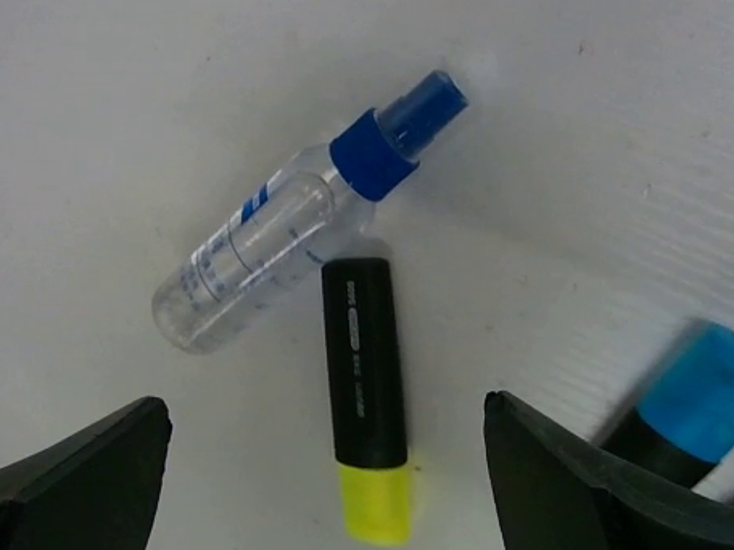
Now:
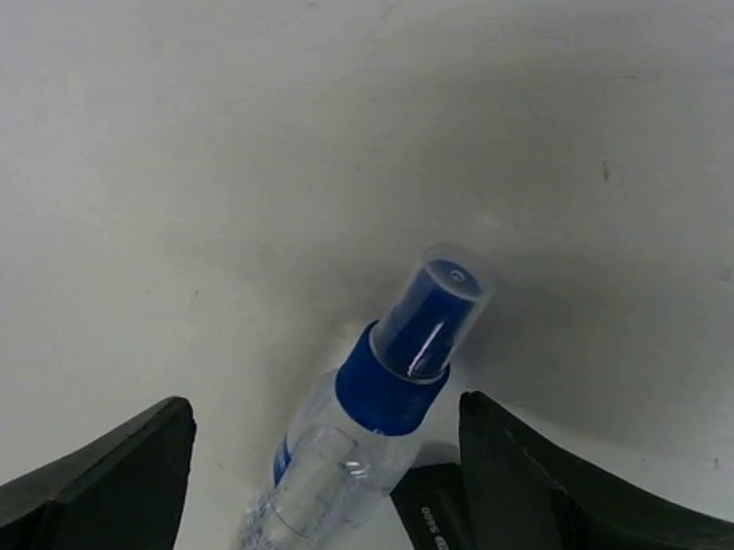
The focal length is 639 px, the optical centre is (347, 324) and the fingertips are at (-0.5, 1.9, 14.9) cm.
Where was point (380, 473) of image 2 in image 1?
[337, 229]
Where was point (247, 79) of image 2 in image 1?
out of view
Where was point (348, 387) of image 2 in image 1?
[341, 146]
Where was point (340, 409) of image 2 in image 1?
[329, 161]
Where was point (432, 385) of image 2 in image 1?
[407, 164]
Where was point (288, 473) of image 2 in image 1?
[260, 212]
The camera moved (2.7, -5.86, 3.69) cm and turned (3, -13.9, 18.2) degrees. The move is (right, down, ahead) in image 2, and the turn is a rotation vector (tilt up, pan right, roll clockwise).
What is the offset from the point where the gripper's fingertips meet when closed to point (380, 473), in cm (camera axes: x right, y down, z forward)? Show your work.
Match in image 1: (337, 229)
Lens distortion: small
Corrected for the turn = (337, 229) rotated by (-3, 13.9, -18.2) degrees = (467, 244)
Parallax in y = 244 - 473 = -229 px
Pixels from centre = 244 - 324 = -80 px
Depth = (focal length · move down - pixels from centre · move ahead) / parallax = (639 · (-5.86) - (-80) · 3.69) / (-229) = (-3744.54 - (-295.2)) / (-229) = -3449.34 / (-229) = 15.1 cm
Right of the camera = (x - centre x) · depth / focal length = (380 - 347) · 15.1 / 639 = 0.8 cm
Down from the camera = (y - centre y) · depth / focal length = (473 - 324) · 15.1 / 639 = 3.5 cm
Offset = (right, down, depth) - fingertips = (0.8, 3.5, 15.1) - (-0.5, 1.9, 14.9) = (1.3, 1.6, 0.2) cm
Between the fingers? maybe
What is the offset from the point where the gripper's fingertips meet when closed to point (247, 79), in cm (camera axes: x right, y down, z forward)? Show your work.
Match in image 1: out of view, so can't triangulate
Estimated depth ≈ 14.7 cm
Right of the camera = (x - centre x) · depth / focal length = (247 - 347) · 14.7 / 639 = -2.3 cm
Down from the camera = (y - centre y) · depth / focal length = (79 - 324) · 14.7 / 639 = -5.6 cm
Offset = (right, down, depth) - fingertips = (-2.3, -5.6, 14.7) - (-0.5, 1.9, 14.9) = (-1.8, -7.5, -0.2) cm
Between the fingers? no
